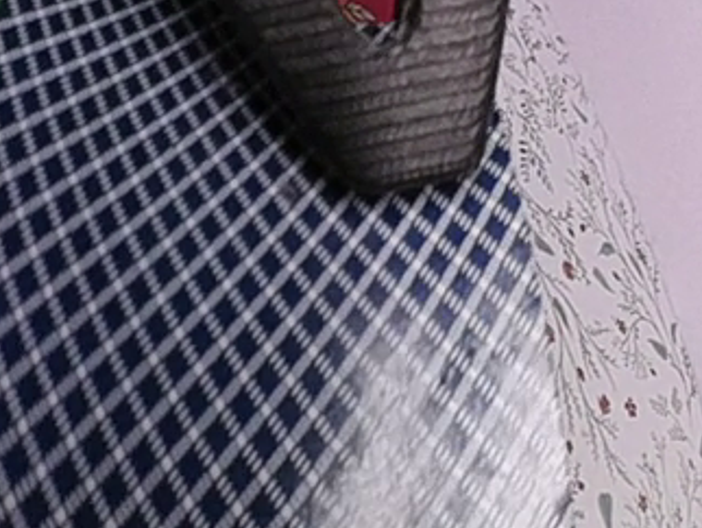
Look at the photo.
- distance the spot at (533,25) to the spot at (668,49) (cm): 14
- farthest of the spot at (668,49) and the spot at (158,489): spot at (668,49)
- Distance (the spot at (136,204), the spot at (284,382)) (cm): 2
- range the spot at (158,489) to the spot at (661,86) (cm): 72
- the spot at (493,441) z distance from camera (cm): 7
- nearest pick (the spot at (284,382), the spot at (661,86)): spot at (284,382)
- greater camera distance (the spot at (136,204), the spot at (533,25)): spot at (533,25)
